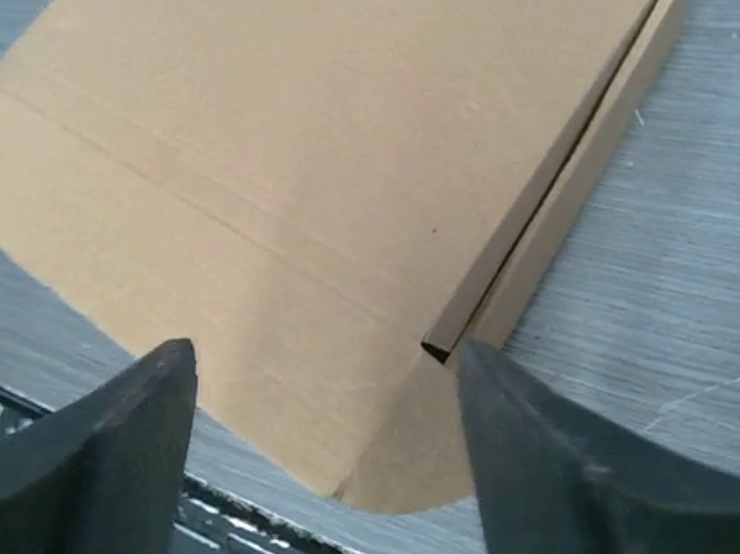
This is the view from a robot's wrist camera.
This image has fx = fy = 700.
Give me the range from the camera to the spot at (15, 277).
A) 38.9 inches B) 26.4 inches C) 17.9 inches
C
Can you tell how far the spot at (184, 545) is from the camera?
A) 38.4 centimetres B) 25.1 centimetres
A
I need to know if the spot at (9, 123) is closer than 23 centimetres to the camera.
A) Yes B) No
B
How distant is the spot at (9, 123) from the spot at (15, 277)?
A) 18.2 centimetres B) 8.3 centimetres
A
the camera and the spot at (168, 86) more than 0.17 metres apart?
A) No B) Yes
B
